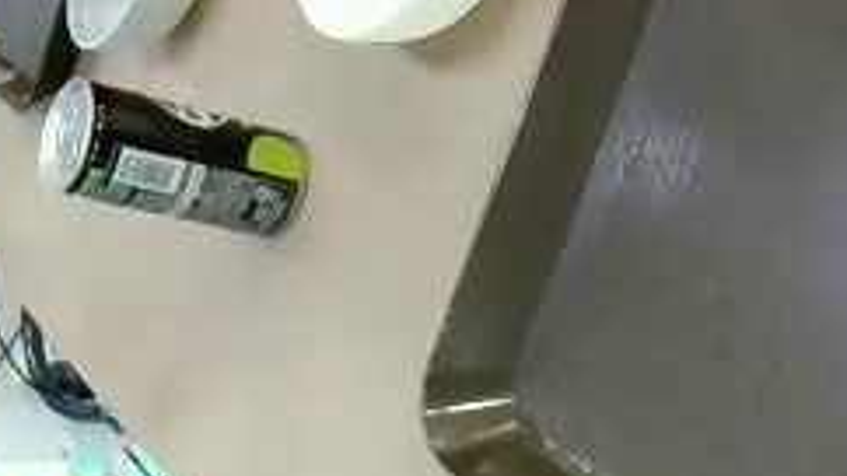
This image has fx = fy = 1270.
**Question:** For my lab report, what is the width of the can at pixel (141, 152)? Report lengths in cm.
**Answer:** 4.7 centimetres

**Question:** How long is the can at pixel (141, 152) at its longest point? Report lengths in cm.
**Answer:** 12.1 centimetres

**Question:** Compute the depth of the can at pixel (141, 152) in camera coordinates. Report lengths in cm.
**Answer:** 53.2 centimetres

